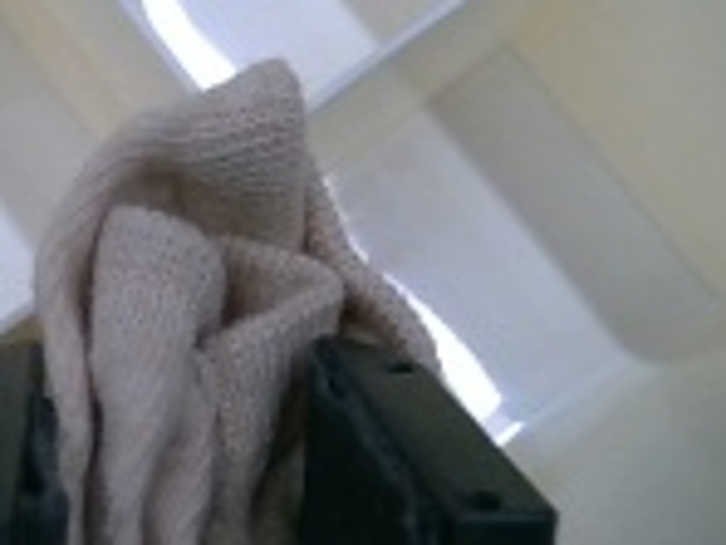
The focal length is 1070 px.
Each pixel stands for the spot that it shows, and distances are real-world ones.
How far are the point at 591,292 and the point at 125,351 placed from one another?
10.8 cm

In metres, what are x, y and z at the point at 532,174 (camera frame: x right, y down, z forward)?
(0.025, -0.015, 0.179)

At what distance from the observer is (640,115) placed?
17.0cm

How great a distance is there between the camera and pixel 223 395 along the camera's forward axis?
0.09m

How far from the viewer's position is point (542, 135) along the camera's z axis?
0.18 m

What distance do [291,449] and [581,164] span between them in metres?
0.10

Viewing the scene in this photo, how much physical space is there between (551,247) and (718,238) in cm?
2.3

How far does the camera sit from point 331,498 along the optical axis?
85 mm

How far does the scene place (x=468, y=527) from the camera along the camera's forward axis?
6.9 cm

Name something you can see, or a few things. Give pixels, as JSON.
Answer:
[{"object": "bunched beige cloth", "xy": [193, 375]}]

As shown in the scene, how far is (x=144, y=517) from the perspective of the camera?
0.270 feet

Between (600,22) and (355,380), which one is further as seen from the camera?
(600,22)

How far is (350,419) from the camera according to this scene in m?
0.08

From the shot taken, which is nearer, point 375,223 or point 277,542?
point 277,542

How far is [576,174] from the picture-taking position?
0.18m

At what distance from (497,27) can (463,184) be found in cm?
2.6

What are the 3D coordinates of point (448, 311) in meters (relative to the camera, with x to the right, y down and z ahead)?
(0.012, 0.006, 0.171)
